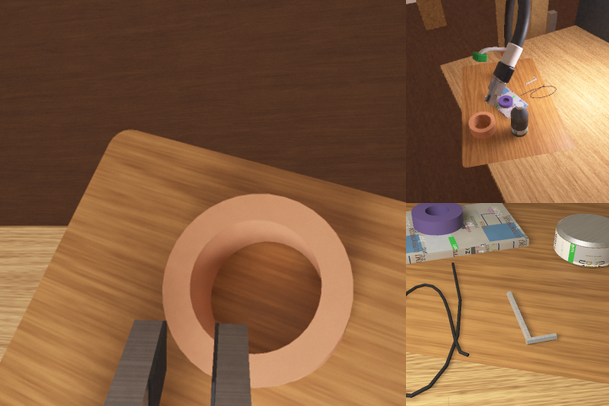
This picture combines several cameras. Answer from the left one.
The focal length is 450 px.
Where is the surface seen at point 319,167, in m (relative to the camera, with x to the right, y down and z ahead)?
(0.305, -0.092, 1.147)

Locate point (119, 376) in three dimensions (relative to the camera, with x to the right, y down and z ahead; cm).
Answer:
(-2.4, 4.9, 12.9)

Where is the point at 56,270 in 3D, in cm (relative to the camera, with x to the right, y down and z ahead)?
(-11.0, 5.1, 34.7)

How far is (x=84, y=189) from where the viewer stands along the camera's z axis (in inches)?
52.12

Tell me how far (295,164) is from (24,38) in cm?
108.3

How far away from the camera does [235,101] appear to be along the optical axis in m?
1.29

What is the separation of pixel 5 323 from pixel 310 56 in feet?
3.79

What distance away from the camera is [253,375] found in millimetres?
236

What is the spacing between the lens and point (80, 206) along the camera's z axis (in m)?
0.36

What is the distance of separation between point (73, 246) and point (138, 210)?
0.185 feet

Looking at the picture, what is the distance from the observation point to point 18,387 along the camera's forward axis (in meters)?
0.32

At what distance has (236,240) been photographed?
0.29 meters

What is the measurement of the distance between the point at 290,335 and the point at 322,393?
39 mm

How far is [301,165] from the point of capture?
1.16 metres

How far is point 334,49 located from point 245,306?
114.3 centimetres

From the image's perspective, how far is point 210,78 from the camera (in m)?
1.34

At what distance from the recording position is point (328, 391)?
0.27 m
